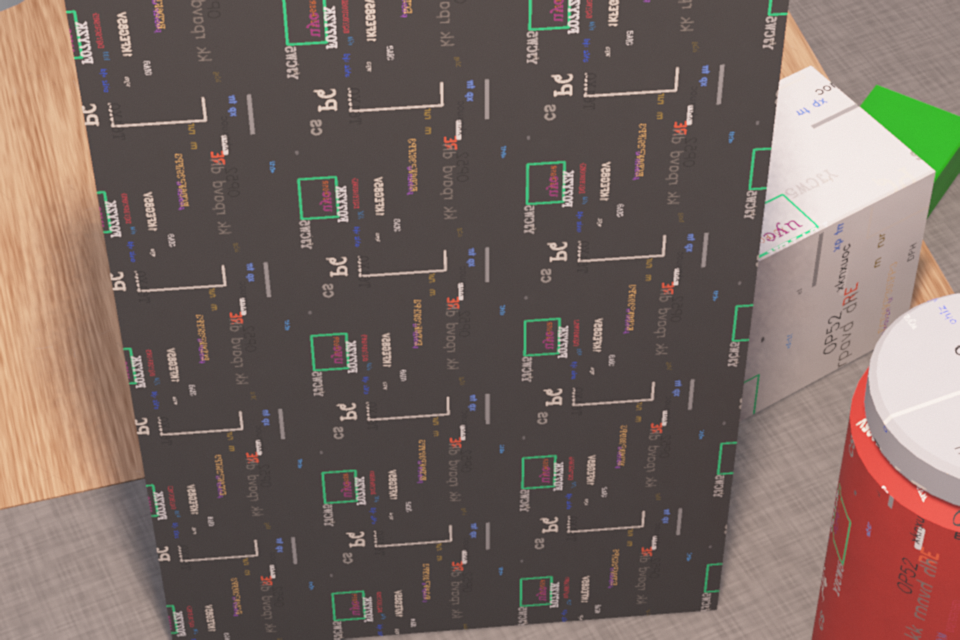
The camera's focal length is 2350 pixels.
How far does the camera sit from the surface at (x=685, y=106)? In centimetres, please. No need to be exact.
62 cm

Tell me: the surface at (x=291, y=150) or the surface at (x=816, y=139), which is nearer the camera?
The surface at (x=291, y=150)

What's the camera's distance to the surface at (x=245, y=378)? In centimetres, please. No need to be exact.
68 cm

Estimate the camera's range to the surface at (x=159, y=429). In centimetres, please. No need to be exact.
70 cm

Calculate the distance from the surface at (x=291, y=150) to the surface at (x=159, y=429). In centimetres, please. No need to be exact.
12 cm

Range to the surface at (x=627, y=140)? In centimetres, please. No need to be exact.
63 cm

